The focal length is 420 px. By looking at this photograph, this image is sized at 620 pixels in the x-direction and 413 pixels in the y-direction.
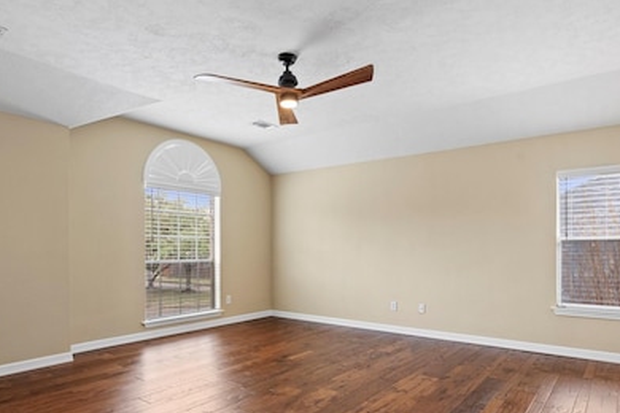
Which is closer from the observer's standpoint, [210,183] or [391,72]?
[391,72]

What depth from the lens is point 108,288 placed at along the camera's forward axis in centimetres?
506

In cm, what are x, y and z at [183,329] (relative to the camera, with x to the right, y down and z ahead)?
(-178, 176, 576)

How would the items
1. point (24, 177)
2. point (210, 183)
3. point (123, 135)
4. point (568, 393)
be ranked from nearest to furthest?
point (568, 393)
point (24, 177)
point (123, 135)
point (210, 183)

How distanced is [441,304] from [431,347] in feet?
2.26

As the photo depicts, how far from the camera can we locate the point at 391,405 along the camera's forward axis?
3.08 meters

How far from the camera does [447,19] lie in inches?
116

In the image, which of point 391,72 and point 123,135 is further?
point 123,135

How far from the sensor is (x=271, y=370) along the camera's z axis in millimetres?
3985

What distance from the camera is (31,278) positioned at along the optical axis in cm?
421

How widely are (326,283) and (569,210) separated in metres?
3.51

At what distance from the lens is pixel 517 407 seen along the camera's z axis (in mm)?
3024

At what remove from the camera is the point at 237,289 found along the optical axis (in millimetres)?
6621

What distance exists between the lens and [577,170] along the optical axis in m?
4.60

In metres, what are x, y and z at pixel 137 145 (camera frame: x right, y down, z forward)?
(-2.20, -0.75, 5.46)

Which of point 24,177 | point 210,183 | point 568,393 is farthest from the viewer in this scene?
point 210,183

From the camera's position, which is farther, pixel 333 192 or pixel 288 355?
pixel 333 192

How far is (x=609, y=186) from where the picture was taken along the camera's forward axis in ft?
14.6

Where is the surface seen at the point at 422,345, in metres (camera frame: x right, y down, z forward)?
(1.39, 1.73, 4.97)

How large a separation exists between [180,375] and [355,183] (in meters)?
3.76

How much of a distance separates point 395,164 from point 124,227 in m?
3.74

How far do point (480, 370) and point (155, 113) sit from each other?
461 cm

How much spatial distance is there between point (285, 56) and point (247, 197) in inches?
150
